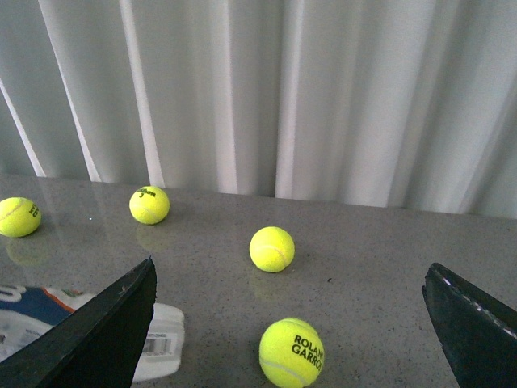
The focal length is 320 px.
You point straight at the tennis ball at pixel <292, 353> after moving 0.9 in to the right and 8.3 in down.
